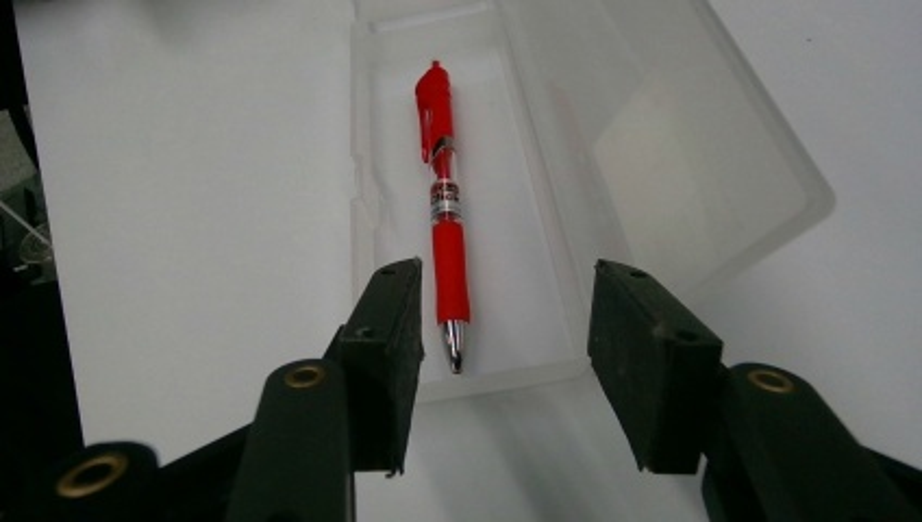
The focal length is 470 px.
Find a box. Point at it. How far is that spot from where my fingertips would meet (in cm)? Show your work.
Where the fingertips would meet: at (497, 288), depth ≈ 11.2 cm
Box: at (625, 185), depth ≈ 17.6 cm
Ahead = object depth - fingertip depth = 17.6 - 11.2 = 6.4 cm
Right of the fingertips ≈ 5.2 cm
Down from the fingertips ≈ -3.4 cm
Straight-line distance = √(ahead² + right² + down²) = √(6.4² + 5.2² + (-3.4)²) = 8.9 cm
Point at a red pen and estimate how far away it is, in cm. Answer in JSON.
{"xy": [433, 88], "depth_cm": 21.0}
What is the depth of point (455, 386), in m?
0.156
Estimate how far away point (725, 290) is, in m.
0.161
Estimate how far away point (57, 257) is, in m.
0.205
